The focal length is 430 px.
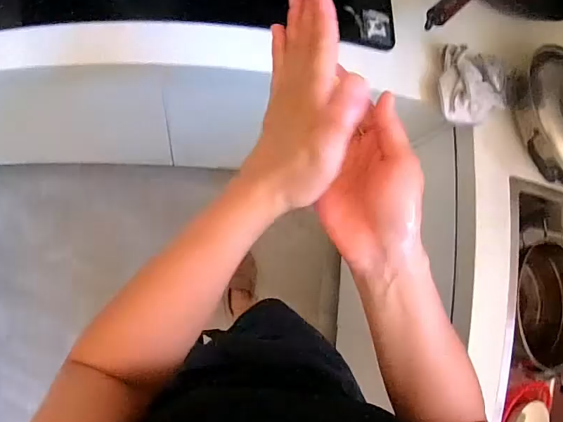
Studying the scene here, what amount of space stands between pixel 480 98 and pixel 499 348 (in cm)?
38.9

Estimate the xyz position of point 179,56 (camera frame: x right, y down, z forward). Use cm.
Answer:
(-13.4, -21.8, 55.8)

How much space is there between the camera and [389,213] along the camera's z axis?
27.8 cm

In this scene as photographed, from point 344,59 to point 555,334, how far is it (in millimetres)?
704

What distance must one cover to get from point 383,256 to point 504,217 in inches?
17.92

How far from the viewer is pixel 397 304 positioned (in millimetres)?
296

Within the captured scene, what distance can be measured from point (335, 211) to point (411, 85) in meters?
0.42

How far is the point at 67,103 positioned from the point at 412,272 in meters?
1.14

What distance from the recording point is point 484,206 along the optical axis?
2.063 ft

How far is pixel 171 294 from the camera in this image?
301 mm

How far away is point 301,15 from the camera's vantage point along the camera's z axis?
0.933 feet

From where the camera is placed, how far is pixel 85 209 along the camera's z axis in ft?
4.00

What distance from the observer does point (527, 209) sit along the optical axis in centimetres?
76.4

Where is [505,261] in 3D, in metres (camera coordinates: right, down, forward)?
(0.360, 0.064, 0.622)

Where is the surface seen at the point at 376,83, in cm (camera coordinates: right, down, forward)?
(14.4, -19.7, 62.2)

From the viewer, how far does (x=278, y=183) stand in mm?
268

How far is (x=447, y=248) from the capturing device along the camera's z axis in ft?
2.30
